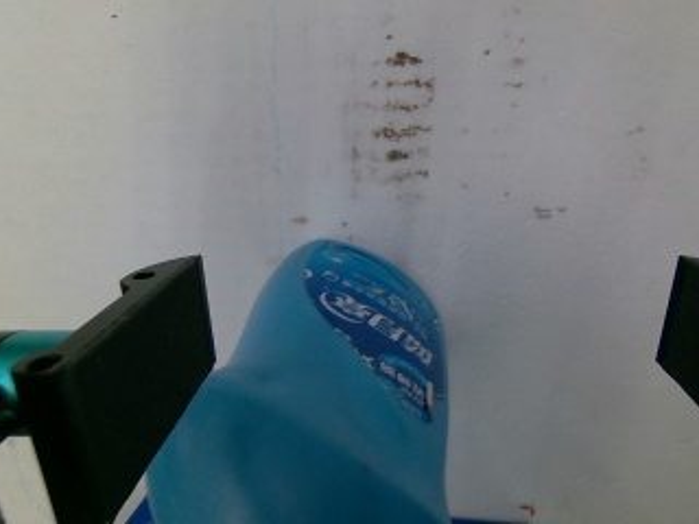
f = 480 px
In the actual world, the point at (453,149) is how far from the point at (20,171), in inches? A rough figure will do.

9

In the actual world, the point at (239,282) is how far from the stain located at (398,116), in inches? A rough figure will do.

5

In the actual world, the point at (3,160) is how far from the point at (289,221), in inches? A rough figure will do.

6

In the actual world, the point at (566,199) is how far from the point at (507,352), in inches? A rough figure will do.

4

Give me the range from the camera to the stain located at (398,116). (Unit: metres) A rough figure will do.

0.23

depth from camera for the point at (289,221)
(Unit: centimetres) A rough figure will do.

25

